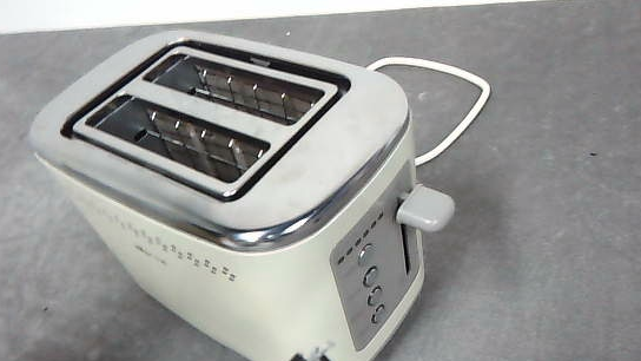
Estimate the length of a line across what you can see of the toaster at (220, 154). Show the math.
Real span ≈ 28.9 cm
Edges: (93, 69), (419, 287)
Apparent span = √((419 − 93)² + (287 − 69)²) = 392 px
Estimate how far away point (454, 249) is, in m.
0.461
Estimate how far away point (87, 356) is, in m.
0.467
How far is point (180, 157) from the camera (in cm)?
38.7
